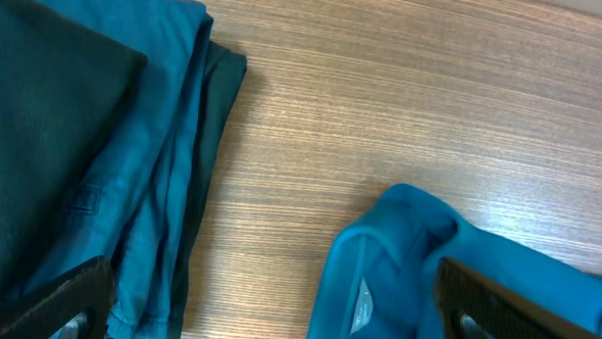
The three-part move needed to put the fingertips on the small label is 7.3 cm to the right, 15.2 cm down and 12.1 cm forward.
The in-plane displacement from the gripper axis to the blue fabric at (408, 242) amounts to 10.7 cm to the right and 10.6 cm down.
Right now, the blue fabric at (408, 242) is 20.3 cm from the gripper tips.
